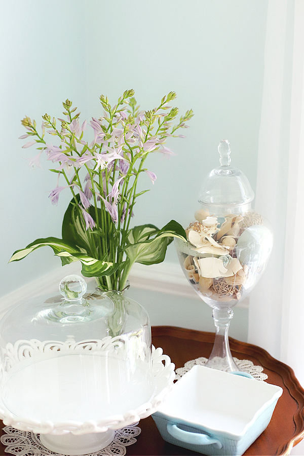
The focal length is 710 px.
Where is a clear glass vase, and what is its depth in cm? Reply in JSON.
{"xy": [225, 250], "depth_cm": 120.9}
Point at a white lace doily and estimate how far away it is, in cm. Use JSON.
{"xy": [239, 364], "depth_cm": 136.9}
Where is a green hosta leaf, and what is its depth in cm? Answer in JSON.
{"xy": [42, 243], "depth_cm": 120.1}
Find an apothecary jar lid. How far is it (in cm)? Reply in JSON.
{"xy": [226, 187], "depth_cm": 125.9}
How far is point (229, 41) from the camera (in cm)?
143.7
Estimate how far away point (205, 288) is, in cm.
124.9
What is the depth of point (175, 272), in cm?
158.5
